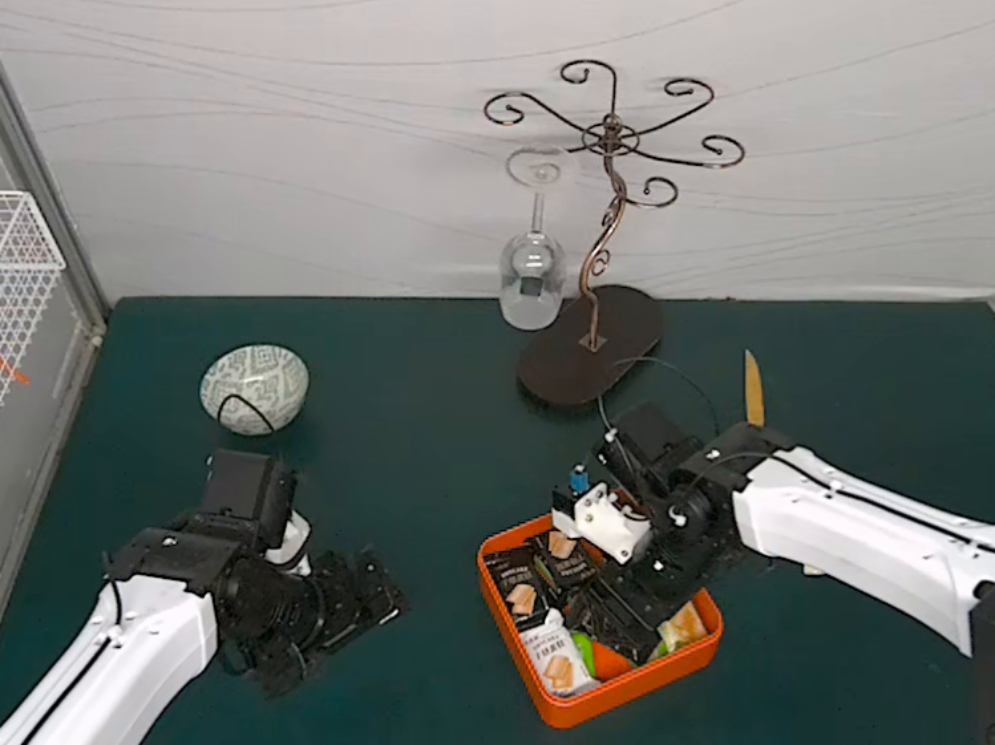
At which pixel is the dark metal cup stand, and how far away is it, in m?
(601, 332), 1.166 m
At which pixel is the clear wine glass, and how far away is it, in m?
(530, 275), 0.973 m
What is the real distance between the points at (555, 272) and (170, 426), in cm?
46.3
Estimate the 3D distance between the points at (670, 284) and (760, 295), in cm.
12.5
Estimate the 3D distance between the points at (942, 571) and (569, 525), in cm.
36.7
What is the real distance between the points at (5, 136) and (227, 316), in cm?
32.7
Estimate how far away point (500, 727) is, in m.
0.905
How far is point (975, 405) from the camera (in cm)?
113.3
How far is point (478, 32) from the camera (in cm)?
96.7
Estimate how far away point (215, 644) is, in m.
0.595
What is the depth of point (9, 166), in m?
1.067
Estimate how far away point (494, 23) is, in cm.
96.7
